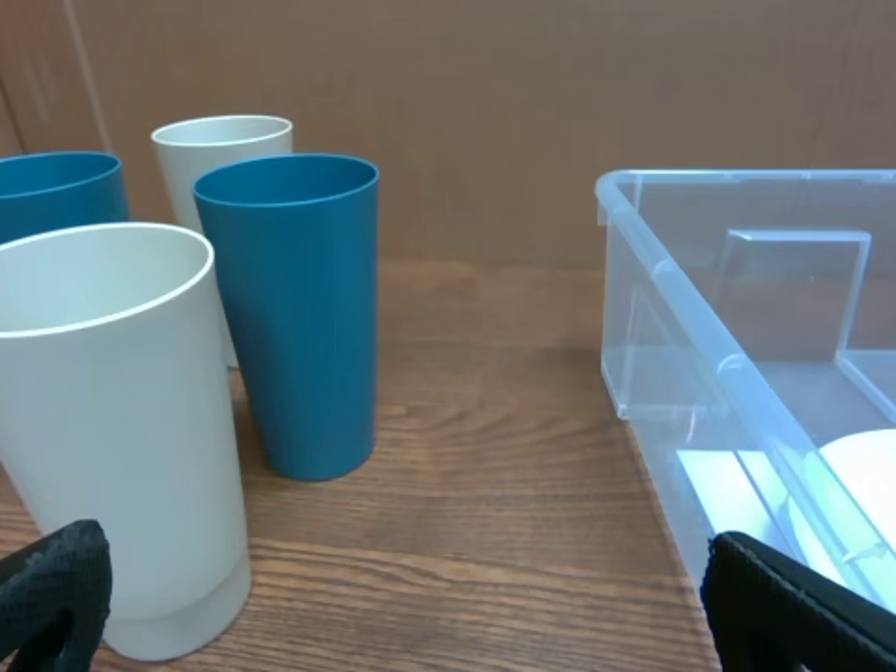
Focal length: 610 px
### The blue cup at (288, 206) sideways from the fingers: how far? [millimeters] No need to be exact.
Left by 52mm.

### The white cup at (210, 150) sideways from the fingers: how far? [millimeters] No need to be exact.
Left by 121mm.

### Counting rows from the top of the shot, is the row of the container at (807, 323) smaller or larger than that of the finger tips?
Smaller.

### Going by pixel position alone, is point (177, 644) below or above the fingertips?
Below.

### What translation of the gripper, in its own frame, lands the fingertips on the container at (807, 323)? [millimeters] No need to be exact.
Right by 275mm, then down by 104mm, then forward by 312mm.

